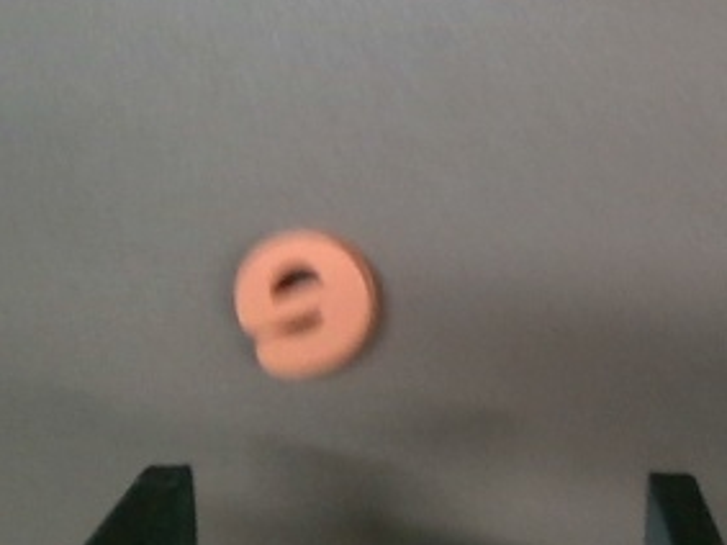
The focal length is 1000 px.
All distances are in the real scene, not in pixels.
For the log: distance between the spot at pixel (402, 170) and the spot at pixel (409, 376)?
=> 4 cm.
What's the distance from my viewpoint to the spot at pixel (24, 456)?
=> 22 cm.
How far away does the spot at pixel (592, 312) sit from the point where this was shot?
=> 19 cm.
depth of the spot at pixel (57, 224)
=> 21 cm.
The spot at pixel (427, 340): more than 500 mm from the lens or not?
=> No.
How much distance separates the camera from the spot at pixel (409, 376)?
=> 20 cm.
